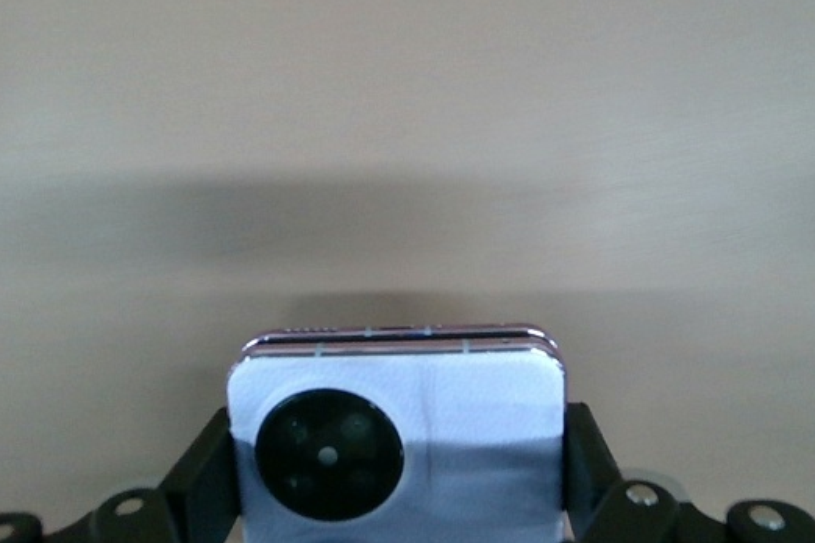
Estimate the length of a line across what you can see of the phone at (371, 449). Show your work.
Real size: about 7.2 cm
Edge pixels: (236, 449), (561, 449)
Size in the image = 561 - 236 = 325 px
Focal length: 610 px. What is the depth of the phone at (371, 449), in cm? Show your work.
Depth = focal length * real size / size in the image = 610 * 7.2 / 325 = 13.5 cm
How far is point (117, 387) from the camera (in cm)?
21.6
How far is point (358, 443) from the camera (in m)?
0.129
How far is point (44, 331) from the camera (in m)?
0.217
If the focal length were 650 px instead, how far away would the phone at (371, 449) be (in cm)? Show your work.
Depth = focal length * real size / size in the image = 650 * 7.2 / 325 = 14.4 cm
